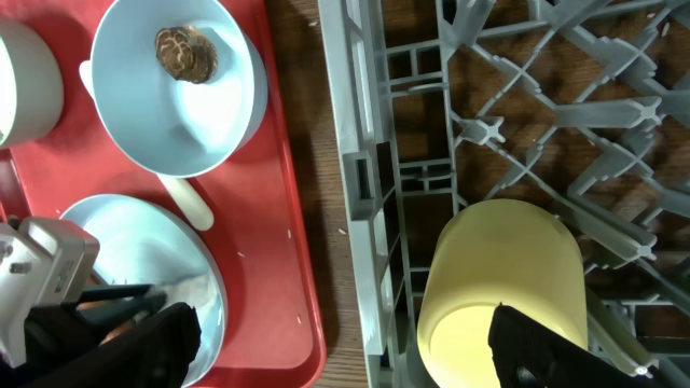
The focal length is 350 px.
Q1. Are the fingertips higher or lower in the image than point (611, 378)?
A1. The fingertips are higher in the image.

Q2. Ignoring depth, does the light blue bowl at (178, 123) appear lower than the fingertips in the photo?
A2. No.

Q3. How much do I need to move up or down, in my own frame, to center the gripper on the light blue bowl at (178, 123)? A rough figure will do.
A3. Offset is 1 centimetre up.

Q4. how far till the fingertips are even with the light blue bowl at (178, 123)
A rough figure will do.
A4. 19 centimetres from the fingertips.

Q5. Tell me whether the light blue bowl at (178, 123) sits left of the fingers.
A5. yes

